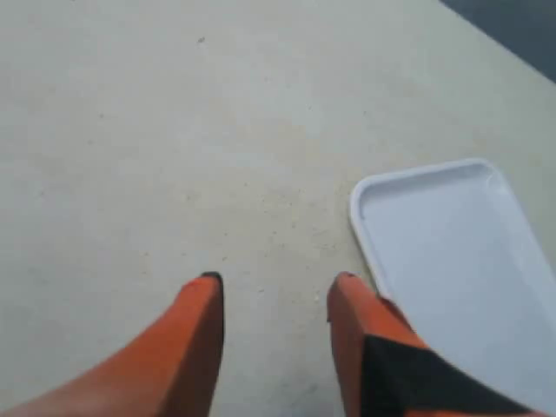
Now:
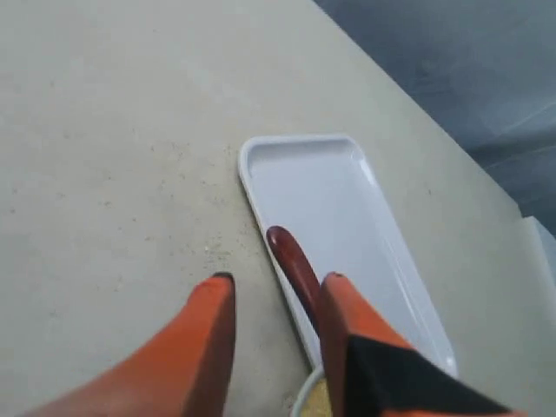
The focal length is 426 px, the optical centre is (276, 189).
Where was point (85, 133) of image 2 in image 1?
[205, 194]
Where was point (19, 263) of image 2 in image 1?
[151, 321]
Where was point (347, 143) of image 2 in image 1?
[481, 167]
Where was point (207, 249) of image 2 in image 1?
[316, 299]
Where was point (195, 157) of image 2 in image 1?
[306, 204]
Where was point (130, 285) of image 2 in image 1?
[243, 338]
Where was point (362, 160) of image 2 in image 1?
[500, 183]
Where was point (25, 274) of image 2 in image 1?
hidden
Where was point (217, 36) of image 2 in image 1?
[331, 71]
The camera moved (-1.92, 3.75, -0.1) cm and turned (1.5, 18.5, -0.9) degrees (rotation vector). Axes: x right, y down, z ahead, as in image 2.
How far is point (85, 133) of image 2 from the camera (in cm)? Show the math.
Match in image 1: (205, 194)
Lens distortion: small
With the camera's turn undone = (205, 194) rotated by (-1.5, -18.5, 0.9) degrees = (50, 204)
Disparity in y = 204 − 133 = 71 px
Pixels from centre = 204 − 189 = 15 px
Depth = (focal length × move down − pixels from centre × move ahead) ÷ disparity = (426 × 3.75 − 15 × (-0.1)) ÷ 71 = (1597.5 − (-1.5)) ÷ 71 = 1599 ÷ 71 = 22.5 cm
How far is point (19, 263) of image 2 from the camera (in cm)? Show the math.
Match in image 1: (151, 321)
Lens distortion: small
With the camera's turn undone = (151, 321) rotated by (-1.5, -18.5, 0.9) degrees = (-26, 354)
Disparity in y = 354 − 263 = 91 px
Pixels from centre = 354 − 189 = 165 px
Depth = (focal length × move down − pixels from centre × move ahead) ÷ disparity = (426 × 3.75 − 165 × (-0.1)) ÷ 91 = (1597.5 − (-16.5)) ÷ 91 = 1614 ÷ 91 = 17.7 cm
